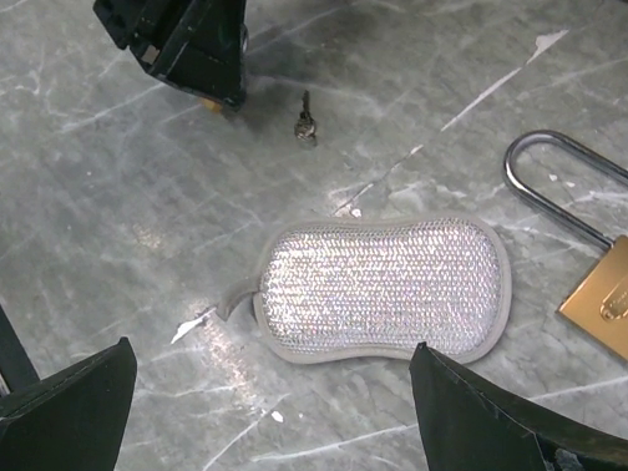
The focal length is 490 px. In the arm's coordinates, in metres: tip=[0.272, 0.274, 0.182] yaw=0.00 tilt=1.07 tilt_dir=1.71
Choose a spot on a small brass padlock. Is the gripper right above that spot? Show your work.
Small brass padlock: pixel (623, 304)
Going straight down, the gripper lands at: (345, 371)
Gap right in the image ~ 0.155 m
Gap up in the image ~ 0.035 m
Image right, in the arm's axes = (cos(yaw), sin(yaw)) = (cos(0.00), sin(0.00)) = (1.000, 0.000)
Image up, in the arm's axes = (-sin(yaw), cos(yaw)) = (0.000, 1.000)
Move = gap right * image right + gap up * image up = 0.155 * (1.000, 0.000) + 0.035 * (0.000, 1.000) = (0.155, 0.035) m
Goal = tip + move = (0.272, 0.274) + (0.155, 0.035) = (0.427, 0.309) m
Distance to move = sqrt(0.155**2 + 0.035**2) = 0.159 m
Lined up (within 0.02 m)? 0.159 >= 0.02, so no
